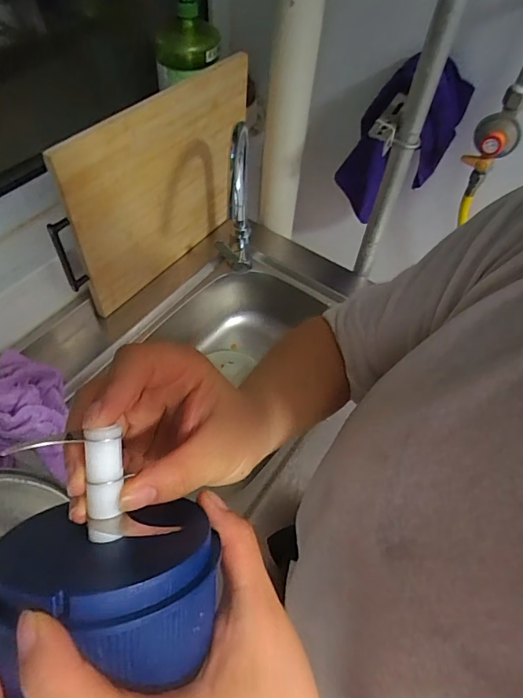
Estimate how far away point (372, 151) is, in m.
0.721
